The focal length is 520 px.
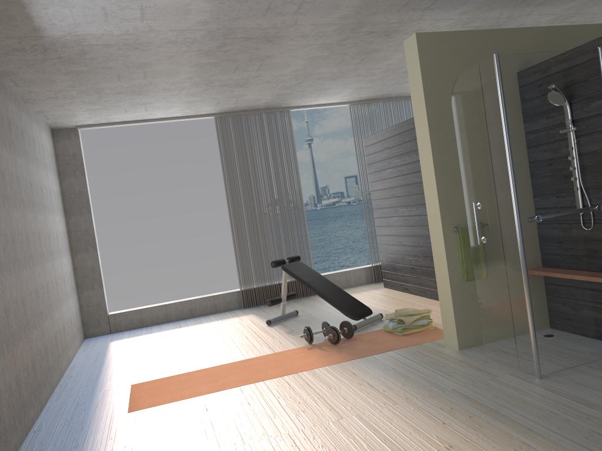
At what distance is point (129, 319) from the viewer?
7.00m

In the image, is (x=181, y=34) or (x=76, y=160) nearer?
(x=181, y=34)

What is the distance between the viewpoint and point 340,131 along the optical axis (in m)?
36.7

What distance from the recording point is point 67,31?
12.0 ft

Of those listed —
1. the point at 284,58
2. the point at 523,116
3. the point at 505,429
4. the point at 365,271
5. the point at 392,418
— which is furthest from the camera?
the point at 365,271

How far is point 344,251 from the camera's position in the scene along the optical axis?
122ft

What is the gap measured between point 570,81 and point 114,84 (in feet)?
13.1

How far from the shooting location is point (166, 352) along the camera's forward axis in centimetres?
547

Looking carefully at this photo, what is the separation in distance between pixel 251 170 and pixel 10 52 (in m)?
3.84

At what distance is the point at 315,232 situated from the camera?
3758 cm

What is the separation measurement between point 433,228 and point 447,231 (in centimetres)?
14

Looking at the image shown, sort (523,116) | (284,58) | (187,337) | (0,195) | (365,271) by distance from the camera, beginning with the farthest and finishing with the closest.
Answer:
(365,271)
(187,337)
(284,58)
(0,195)
(523,116)

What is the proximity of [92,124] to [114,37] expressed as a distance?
315 centimetres

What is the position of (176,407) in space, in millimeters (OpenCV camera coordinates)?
(-898, 1315, 3767)

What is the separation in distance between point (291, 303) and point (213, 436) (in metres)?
4.14

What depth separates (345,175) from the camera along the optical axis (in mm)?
36791

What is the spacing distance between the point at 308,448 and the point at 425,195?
226 cm

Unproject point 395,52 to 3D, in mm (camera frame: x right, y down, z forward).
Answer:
(993, -1811, 5454)

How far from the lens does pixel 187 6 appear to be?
3.55 m

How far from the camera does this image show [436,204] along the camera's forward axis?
4.11 meters

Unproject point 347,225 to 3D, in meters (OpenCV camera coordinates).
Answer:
(3.32, -0.02, 37.01)

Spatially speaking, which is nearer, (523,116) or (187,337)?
(523,116)
